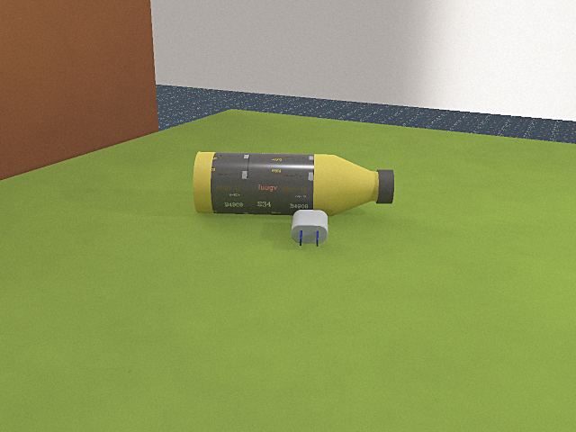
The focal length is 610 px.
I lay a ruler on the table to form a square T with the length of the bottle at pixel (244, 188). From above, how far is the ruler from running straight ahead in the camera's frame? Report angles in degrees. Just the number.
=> 2
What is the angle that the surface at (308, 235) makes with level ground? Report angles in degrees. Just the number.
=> 90
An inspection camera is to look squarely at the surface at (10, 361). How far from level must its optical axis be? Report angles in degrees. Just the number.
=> 90
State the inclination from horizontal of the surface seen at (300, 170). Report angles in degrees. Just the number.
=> 46
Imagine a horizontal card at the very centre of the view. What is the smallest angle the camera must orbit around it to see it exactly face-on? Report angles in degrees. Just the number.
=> 70
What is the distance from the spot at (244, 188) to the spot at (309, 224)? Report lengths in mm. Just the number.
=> 70
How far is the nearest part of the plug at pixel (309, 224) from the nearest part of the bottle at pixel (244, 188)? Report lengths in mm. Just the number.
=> 8
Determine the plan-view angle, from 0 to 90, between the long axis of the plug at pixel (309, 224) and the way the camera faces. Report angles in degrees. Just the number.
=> 3
